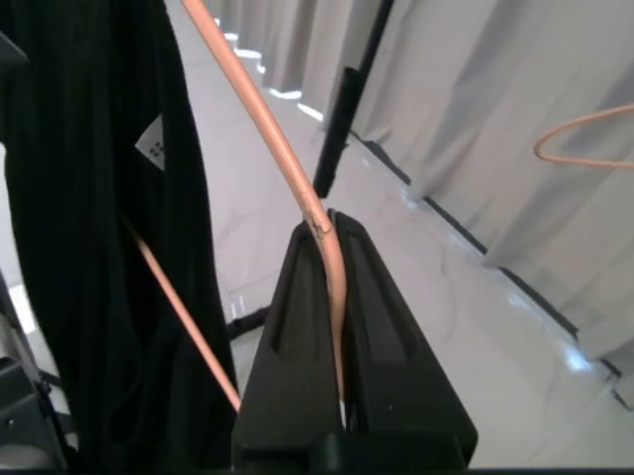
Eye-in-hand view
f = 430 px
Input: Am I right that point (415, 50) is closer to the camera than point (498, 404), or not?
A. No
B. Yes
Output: A
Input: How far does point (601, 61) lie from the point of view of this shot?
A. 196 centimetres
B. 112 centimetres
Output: B
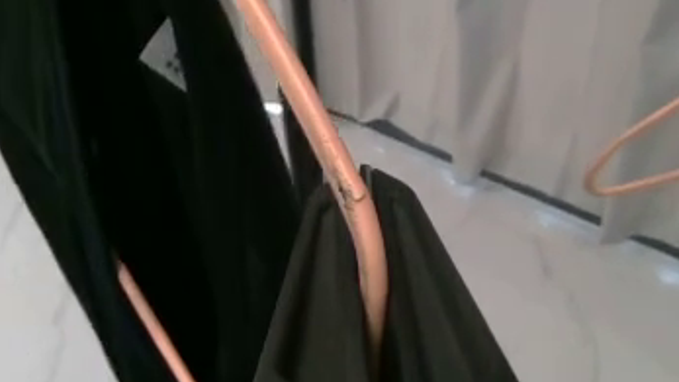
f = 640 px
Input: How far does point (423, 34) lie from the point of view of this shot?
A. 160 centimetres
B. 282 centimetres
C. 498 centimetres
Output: A
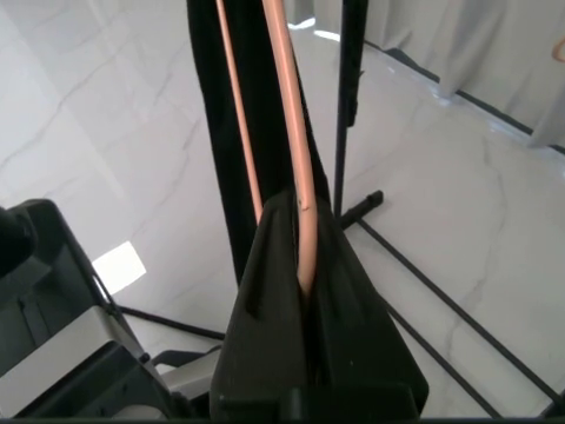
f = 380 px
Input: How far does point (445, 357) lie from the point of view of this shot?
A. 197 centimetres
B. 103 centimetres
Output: B
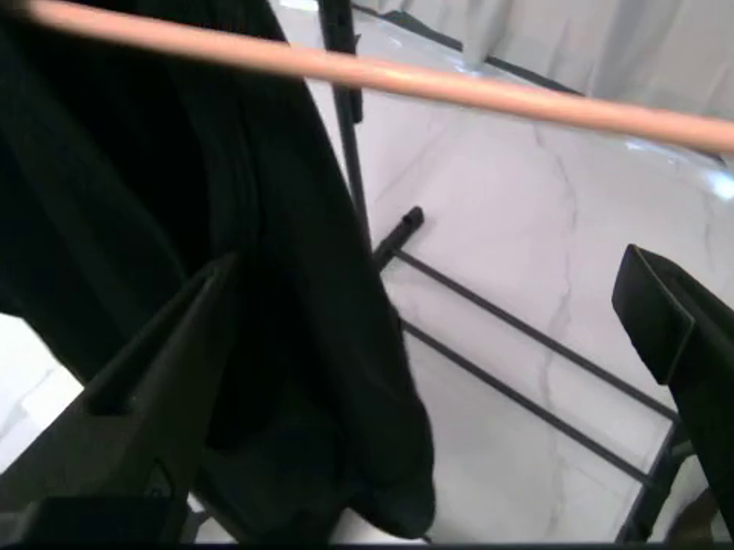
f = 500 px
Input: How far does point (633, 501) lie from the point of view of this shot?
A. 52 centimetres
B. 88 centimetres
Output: B
